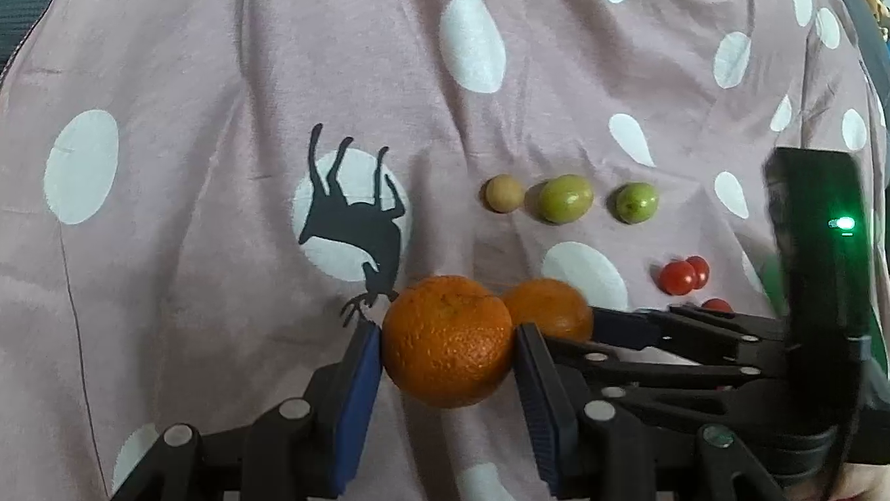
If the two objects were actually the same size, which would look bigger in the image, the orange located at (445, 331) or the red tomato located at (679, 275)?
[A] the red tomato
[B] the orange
B
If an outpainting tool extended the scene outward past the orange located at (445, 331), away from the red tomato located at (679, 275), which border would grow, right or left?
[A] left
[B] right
A
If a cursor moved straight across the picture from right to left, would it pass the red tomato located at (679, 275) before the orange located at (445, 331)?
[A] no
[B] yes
B
